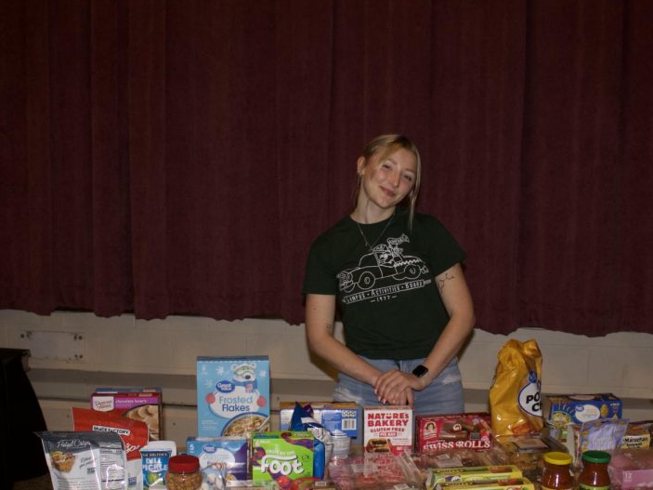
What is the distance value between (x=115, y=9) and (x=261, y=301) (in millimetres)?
1506

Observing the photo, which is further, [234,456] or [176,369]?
[176,369]

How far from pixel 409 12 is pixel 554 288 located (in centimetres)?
140

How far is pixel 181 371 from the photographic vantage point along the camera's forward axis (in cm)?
367

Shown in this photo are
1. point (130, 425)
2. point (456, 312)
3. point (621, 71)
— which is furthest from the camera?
point (621, 71)

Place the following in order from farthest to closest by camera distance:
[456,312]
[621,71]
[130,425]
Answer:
[621,71] → [456,312] → [130,425]

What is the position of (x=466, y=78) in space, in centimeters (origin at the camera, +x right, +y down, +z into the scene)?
(62, -74, 329)

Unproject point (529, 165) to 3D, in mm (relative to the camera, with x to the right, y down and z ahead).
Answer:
(927, -362, 3343)

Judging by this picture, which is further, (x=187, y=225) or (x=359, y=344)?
(x=187, y=225)

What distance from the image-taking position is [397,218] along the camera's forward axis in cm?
236

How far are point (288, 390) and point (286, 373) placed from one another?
0.09m

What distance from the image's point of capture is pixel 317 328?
230 cm

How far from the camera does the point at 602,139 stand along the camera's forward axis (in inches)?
128

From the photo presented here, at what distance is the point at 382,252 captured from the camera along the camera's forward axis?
7.61 ft

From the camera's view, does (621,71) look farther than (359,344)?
Yes

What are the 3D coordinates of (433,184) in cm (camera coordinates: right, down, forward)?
(49, -27, 336)

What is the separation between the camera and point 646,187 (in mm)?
3269

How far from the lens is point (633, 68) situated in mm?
3241

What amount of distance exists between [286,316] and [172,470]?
1.95m

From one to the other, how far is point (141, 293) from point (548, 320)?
192 cm

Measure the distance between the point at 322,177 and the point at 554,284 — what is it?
1174 millimetres

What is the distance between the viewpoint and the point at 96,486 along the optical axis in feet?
5.03

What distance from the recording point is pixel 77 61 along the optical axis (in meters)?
3.54
